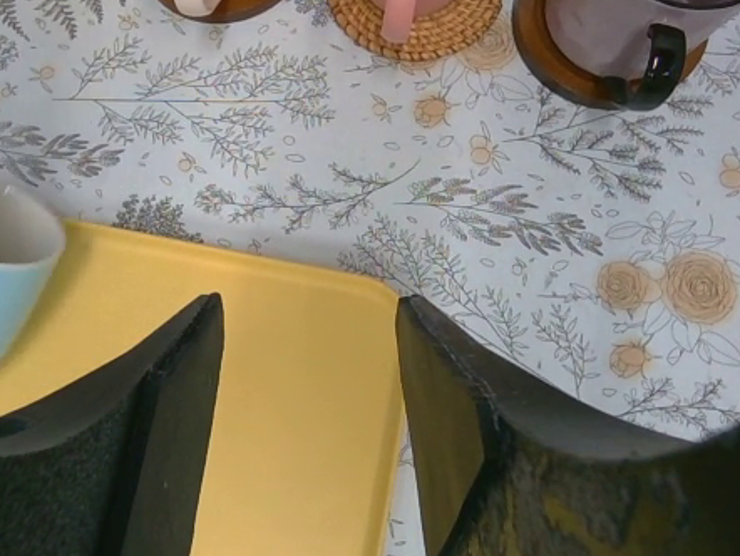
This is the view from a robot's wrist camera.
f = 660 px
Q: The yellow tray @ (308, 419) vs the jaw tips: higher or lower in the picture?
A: Lower
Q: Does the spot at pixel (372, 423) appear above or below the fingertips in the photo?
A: Below
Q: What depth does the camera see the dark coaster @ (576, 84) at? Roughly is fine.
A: 0.36 m
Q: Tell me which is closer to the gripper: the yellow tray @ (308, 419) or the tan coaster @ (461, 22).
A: The yellow tray
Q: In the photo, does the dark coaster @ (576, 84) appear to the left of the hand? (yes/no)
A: No
